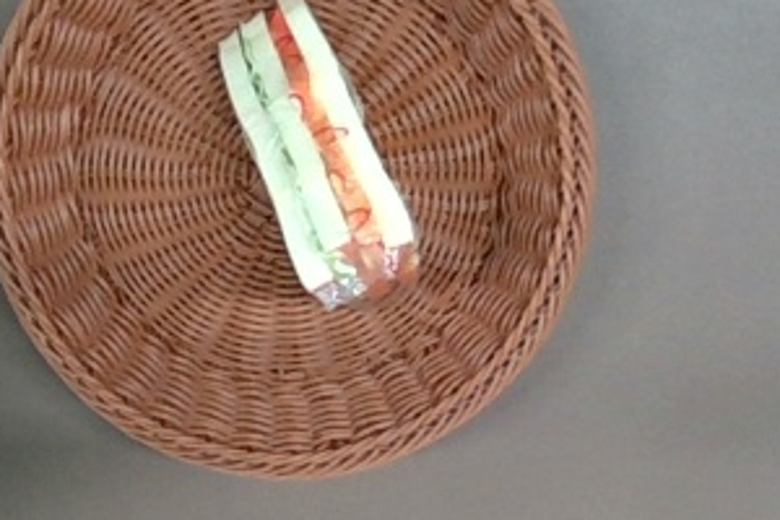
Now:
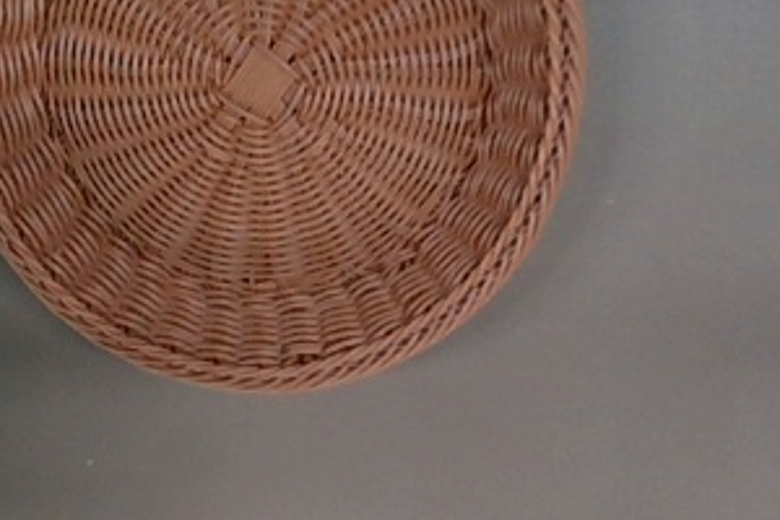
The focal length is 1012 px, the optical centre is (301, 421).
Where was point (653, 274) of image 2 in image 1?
[668, 349]
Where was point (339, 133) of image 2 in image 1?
hidden
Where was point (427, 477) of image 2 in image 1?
out of view
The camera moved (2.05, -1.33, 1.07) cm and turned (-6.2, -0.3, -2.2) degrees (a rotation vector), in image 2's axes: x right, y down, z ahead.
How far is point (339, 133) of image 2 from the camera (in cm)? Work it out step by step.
Match in image 1: hidden, so can't triangulate
Depth ≈ 50.4 cm
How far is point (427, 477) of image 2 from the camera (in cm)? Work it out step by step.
Match in image 1: out of view, so can't triangulate
Depth ≈ 59.8 cm
